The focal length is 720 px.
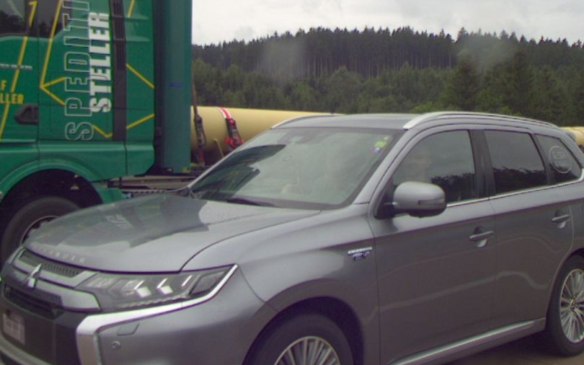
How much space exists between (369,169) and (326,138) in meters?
0.51

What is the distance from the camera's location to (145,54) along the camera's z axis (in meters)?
7.26

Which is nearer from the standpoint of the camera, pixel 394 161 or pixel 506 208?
pixel 506 208

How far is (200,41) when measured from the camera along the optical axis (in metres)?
7.98

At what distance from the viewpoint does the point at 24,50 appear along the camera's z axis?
641 centimetres

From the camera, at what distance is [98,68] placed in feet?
22.7

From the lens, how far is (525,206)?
464 centimetres

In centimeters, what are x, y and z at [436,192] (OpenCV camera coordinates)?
(80, 5, 404)

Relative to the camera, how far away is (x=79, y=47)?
6.76 metres

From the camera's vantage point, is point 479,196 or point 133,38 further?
point 133,38

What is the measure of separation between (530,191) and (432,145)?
33.3 inches

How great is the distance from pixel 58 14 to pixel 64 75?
0.64 m

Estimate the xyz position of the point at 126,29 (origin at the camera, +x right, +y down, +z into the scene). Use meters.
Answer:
(-1.69, -1.50, 7.13)

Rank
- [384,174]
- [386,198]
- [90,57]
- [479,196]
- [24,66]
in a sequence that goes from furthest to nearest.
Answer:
[90,57] → [24,66] → [384,174] → [479,196] → [386,198]

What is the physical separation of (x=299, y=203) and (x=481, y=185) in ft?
4.58

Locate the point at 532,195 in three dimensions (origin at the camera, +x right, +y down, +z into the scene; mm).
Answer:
(1559, 72, 4723)

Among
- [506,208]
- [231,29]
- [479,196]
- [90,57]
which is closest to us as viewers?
[506,208]

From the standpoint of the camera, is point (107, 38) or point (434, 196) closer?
point (434, 196)

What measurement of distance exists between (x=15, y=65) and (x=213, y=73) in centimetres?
224

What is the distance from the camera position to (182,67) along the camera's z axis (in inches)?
300

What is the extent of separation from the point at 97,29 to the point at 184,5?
5.19 feet

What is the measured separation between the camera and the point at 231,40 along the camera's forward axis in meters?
8.00

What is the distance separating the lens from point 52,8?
6852 mm
